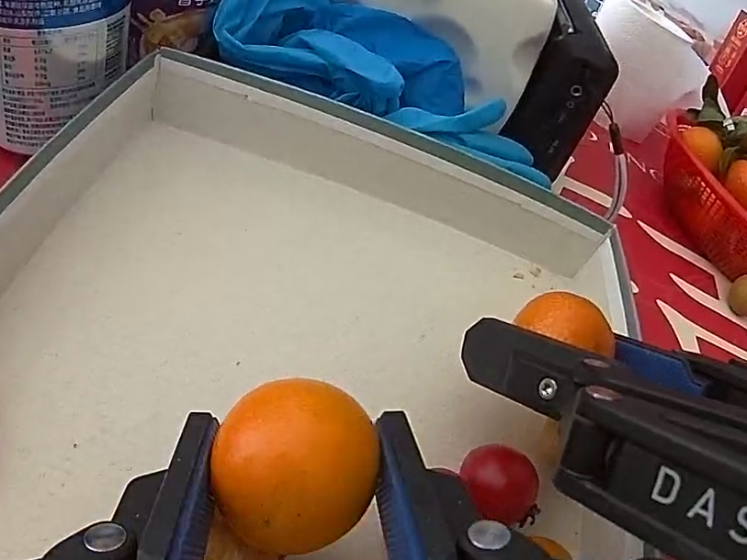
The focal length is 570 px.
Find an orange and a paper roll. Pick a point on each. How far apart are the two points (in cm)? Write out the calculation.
Orange: pixel (295, 454), depth ~ 9.5 cm
Paper roll: pixel (662, 73), depth ~ 33.5 cm
Gap across the image ~ 33.5 cm
Depth gap = 33.5 - 9.5 = 24.0 cm
Distance = sqrt(gap across the image**2 + depth gap**2) = sqrt(33.5**2 + 24.0**2) = 41.2 cm
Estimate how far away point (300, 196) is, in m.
0.23
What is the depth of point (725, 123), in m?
0.29
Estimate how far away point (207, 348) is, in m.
0.17
